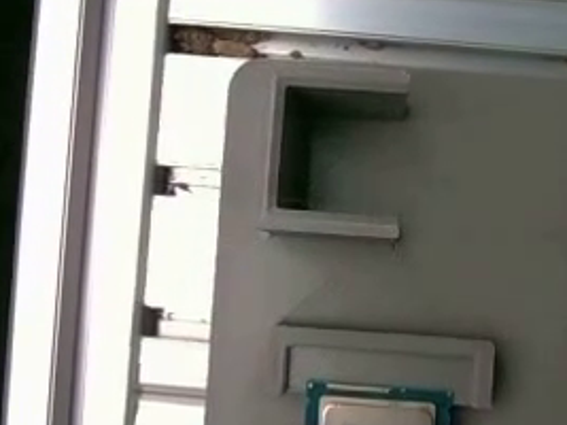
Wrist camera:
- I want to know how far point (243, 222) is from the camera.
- 23.1cm
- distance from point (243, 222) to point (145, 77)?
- 5.0cm
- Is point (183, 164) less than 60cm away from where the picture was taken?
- yes
